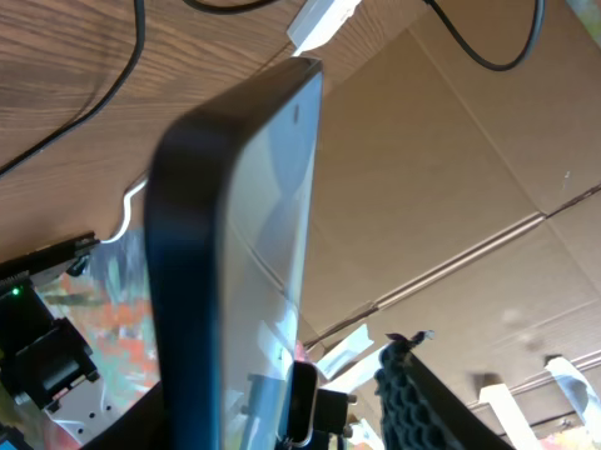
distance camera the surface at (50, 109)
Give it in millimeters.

approximately 277 mm

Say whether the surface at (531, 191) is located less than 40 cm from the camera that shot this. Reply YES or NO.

NO

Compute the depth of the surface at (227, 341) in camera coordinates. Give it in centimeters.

approximately 5.8 cm

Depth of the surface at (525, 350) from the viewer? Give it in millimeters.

approximately 865 mm

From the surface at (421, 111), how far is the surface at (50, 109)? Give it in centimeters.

approximately 68.3 cm

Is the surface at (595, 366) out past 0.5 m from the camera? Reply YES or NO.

YES

